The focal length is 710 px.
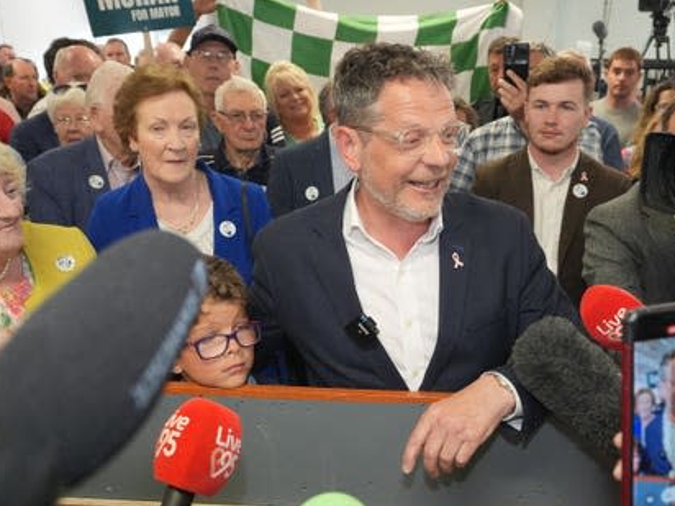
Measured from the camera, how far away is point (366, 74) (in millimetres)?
1503

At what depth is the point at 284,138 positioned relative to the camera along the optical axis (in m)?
3.53

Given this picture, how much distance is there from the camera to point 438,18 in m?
4.55

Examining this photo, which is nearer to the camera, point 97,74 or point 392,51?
point 392,51

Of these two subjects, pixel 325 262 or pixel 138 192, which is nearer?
pixel 325 262

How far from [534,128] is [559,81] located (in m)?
0.17

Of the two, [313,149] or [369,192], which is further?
[313,149]

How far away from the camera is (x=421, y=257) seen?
4.93 ft

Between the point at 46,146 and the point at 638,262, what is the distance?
265 cm

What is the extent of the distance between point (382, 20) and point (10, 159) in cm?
346

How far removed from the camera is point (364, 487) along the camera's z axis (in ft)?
4.11

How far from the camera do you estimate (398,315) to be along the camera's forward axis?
1477mm

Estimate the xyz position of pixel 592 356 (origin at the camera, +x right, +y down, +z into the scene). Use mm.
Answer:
(395, 160, 1081)

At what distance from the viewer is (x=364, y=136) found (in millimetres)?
1509

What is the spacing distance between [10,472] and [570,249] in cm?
221

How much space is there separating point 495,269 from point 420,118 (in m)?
0.35

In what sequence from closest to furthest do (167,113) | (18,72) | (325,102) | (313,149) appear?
(167,113) < (313,149) < (325,102) < (18,72)

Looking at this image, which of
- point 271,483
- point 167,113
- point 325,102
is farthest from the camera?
point 325,102

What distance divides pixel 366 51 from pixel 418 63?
12cm

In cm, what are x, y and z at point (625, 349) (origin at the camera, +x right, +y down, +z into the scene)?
(28, 10, 69)

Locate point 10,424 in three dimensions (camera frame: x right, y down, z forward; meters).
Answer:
(-0.16, 0.08, 0.35)

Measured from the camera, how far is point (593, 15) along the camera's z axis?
34.0 feet

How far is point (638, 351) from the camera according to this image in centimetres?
69
